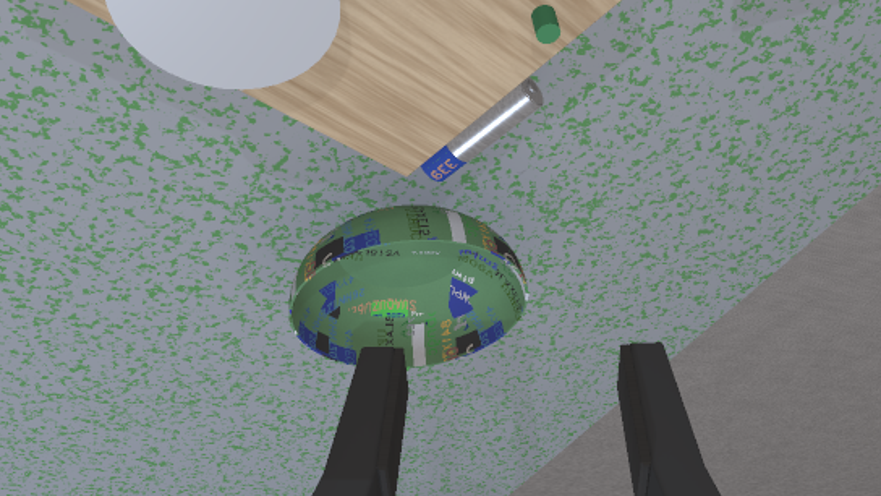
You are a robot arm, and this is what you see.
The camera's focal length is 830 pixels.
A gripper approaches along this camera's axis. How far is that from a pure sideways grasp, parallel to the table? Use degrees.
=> 36
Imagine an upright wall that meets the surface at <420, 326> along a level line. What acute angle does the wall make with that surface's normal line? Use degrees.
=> 57
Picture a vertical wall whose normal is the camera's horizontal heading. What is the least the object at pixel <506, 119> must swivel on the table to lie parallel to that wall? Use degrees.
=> 46
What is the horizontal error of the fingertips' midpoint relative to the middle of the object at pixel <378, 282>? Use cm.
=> 15.9
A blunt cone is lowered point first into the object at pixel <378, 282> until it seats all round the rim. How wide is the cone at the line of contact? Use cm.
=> 9.4
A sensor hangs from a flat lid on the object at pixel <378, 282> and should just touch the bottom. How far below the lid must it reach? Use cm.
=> 3.1
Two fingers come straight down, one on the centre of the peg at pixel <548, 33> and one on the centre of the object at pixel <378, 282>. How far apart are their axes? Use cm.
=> 16.5
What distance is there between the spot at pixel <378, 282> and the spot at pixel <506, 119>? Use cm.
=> 11.9
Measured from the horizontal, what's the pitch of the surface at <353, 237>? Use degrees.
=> 81
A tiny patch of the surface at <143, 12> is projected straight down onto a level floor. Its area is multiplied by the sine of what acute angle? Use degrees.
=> 90
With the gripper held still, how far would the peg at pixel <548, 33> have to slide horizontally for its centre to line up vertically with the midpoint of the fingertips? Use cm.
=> 2.2
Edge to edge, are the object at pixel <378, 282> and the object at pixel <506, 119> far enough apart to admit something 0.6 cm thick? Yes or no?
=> Yes
